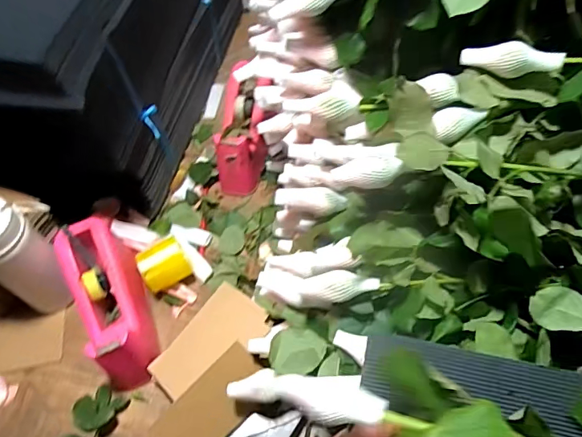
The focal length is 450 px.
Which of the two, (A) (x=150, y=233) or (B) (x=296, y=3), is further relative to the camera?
(A) (x=150, y=233)

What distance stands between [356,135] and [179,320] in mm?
347

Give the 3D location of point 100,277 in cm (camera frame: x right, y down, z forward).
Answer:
(-23.7, 7.4, 55.7)

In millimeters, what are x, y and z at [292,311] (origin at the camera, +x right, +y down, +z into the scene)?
(2, 104, 502)

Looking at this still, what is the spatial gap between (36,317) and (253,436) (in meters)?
0.359

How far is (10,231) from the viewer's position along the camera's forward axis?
0.508 metres

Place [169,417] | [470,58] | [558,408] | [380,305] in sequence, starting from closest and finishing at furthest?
[558,408]
[470,58]
[380,305]
[169,417]

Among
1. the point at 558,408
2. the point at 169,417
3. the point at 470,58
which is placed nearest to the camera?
the point at 558,408

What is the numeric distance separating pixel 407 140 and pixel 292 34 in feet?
0.651

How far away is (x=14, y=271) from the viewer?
1.911 feet

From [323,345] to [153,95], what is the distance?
417mm

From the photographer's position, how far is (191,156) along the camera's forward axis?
772 millimetres

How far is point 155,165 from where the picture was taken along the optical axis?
26.60 inches

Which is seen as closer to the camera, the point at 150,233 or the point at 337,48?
the point at 337,48

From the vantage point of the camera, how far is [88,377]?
593 mm

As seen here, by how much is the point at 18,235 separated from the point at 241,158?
0.304 metres

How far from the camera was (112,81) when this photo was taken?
1.725 feet

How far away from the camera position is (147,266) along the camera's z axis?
0.593 m

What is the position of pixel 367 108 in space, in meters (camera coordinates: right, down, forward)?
(0.083, -0.119, 0.486)

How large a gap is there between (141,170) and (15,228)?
7.20 inches

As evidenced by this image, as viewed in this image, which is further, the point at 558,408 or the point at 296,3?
the point at 296,3

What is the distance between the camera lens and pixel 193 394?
527 mm

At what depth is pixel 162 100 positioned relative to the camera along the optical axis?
662 millimetres
